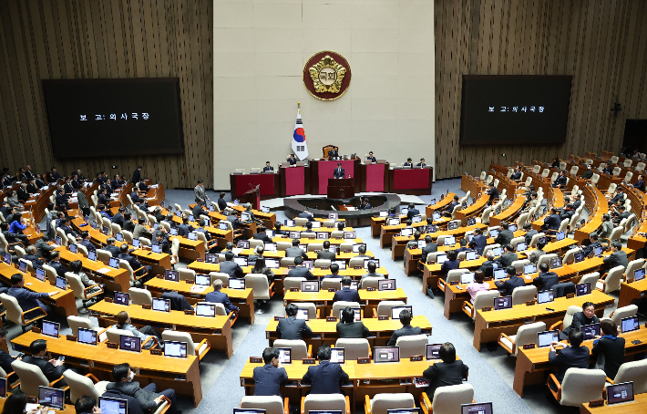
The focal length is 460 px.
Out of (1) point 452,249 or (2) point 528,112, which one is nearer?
(1) point 452,249

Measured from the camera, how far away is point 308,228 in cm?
1302

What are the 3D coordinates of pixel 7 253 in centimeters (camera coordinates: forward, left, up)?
(1048, 719, -105)

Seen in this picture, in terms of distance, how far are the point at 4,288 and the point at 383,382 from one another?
664cm

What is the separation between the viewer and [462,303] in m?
8.73

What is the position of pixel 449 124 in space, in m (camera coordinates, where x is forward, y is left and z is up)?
(21.94, -6.02, 3.93)

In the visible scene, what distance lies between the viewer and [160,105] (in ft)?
64.3

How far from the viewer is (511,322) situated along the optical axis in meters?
7.54

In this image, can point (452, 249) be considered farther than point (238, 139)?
No

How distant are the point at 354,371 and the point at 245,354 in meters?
2.54

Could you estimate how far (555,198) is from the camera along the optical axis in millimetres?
16031

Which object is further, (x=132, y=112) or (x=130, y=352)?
(x=132, y=112)

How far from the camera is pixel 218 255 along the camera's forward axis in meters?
10.3

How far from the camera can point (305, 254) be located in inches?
408

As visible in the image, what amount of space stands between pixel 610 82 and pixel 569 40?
3109 mm

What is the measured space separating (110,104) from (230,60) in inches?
207

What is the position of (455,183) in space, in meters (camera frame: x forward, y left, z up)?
(21.97, -6.29, 1.11)

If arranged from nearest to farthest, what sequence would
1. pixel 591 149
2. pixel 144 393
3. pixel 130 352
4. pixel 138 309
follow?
1. pixel 144 393
2. pixel 130 352
3. pixel 138 309
4. pixel 591 149

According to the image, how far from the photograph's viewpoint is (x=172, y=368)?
19.4 ft

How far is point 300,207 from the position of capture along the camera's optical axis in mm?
16906

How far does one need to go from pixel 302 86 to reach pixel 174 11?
6112mm

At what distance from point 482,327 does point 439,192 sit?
1348cm

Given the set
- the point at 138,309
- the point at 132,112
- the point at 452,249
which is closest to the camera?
the point at 138,309
